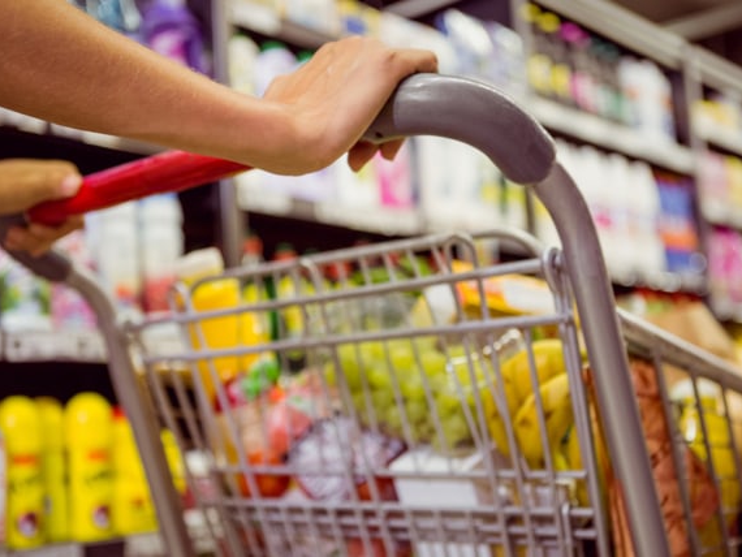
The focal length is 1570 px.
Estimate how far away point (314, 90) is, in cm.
158.8
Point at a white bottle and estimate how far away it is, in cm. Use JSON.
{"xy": [159, 249], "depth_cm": 296.9}
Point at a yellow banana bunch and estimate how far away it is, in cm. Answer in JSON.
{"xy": [521, 385], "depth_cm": 179.9}
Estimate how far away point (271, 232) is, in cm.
362.5
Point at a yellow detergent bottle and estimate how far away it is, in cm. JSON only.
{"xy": [22, 473], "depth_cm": 268.2}
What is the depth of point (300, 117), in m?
1.552
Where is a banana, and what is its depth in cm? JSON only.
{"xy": [552, 421], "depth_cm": 175.8}
